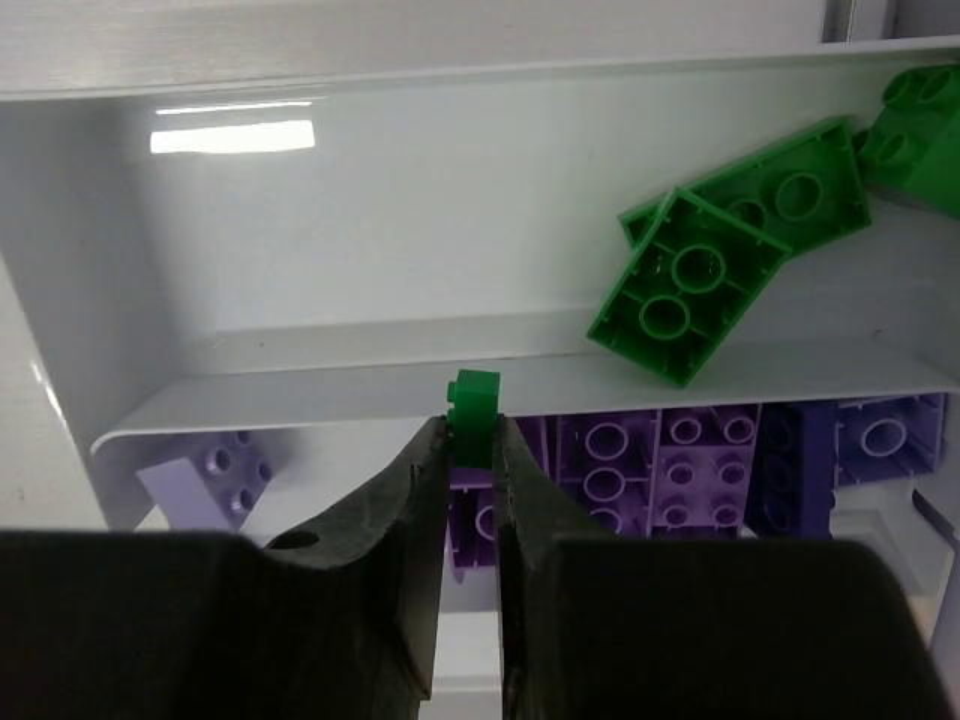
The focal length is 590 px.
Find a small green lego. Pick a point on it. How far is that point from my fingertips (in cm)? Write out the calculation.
Where the fingertips would meet: at (470, 430), depth: about 14.9 cm
Small green lego: at (474, 390), depth: about 13.9 cm
Forward = object depth - fingertip depth = 13.9 - 14.9 = -1.0 cm
Right of the fingertips: about 0.1 cm
Down from the fingertips: about -1.1 cm
Straight-line distance = sqrt(forward^2 + right^2 + down^2) = sqrt((-1.0)^2 + 0.1^2 + (-1.1)^2) = 1.5 cm
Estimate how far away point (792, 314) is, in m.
0.188
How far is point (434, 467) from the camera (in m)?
0.124
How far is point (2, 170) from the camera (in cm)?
14.5
